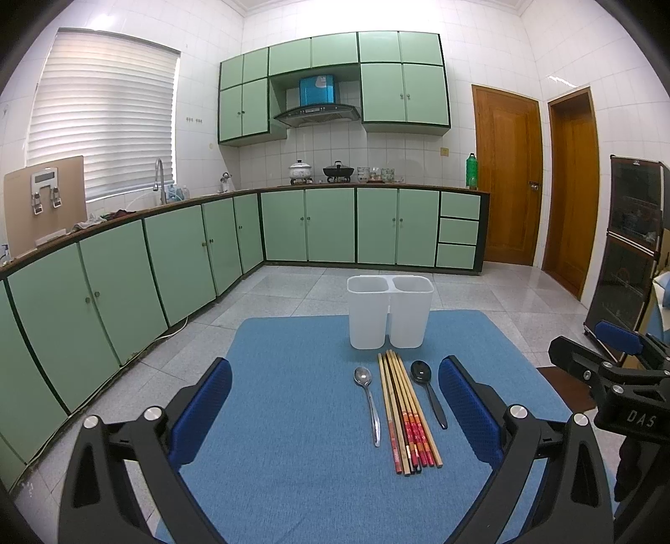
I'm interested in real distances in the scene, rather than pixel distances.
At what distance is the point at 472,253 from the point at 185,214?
7.525ft

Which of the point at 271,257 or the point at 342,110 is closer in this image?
the point at 342,110

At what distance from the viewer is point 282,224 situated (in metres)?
2.38

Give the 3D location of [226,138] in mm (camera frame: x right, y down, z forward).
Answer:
(-1142, -1540, 2219)

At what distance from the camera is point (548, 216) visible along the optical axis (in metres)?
2.04

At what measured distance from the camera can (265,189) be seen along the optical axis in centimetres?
227.8

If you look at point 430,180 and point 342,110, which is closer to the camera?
point 342,110

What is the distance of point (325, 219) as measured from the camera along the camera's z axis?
2.27m

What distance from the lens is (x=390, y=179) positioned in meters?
2.11

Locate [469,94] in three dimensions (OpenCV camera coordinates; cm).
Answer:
(142.0, -200.2, 186.0)

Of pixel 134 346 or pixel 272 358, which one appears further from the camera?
pixel 134 346

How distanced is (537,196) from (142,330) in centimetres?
372.1

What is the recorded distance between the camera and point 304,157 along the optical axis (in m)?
2.56

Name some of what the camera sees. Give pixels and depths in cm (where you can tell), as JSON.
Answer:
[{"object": "white two-compartment holder", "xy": [395, 312], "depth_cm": 44.0}, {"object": "metal spoon", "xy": [369, 402], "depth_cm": 34.9}, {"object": "blue mat", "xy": [302, 440], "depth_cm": 29.1}, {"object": "black spoon", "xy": [427, 389], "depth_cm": 36.1}, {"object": "dark cabinet", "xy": [632, 251]}]

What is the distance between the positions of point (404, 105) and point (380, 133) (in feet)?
1.78

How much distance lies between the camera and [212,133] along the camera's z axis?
2.14 metres

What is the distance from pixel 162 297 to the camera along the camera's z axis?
127.8 cm

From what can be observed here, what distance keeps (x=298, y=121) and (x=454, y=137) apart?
1610 mm
